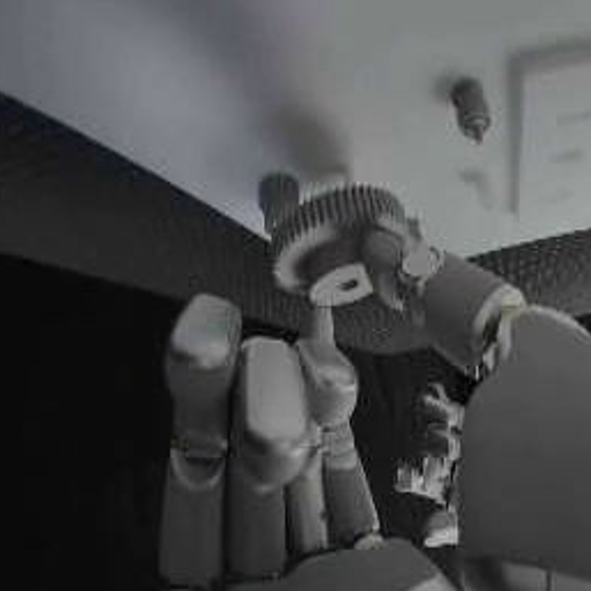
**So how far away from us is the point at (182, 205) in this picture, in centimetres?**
19 cm

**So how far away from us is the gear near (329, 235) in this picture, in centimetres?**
12 cm

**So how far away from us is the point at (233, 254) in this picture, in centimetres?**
25 cm

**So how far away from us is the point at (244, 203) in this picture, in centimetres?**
18 cm

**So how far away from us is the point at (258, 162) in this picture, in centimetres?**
15 cm

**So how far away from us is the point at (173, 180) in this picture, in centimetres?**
16 cm

